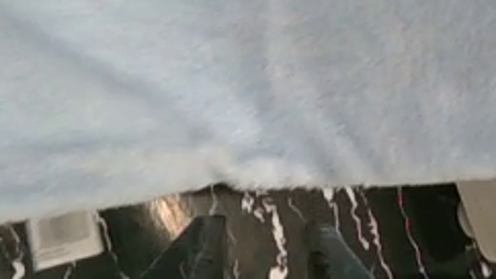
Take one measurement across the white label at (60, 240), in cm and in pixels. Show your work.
Real size ~ 3.0 cm
Endpoints: (31, 246), (100, 233)
Apparent size = sqrt((100 - 31)**2 + (246 - 233)**2) = 70 px
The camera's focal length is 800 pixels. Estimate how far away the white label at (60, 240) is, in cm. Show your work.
Depth = focal length * real size / apparent size = 800 * 3.0 / 70 = 34.3 cm
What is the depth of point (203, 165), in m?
0.356
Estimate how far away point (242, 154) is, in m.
0.359
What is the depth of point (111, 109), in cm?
33.7
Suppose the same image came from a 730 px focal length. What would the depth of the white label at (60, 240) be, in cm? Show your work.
Depth = focal length * real size / apparent size = 730 * 3.0 / 70 = 31.3 cm
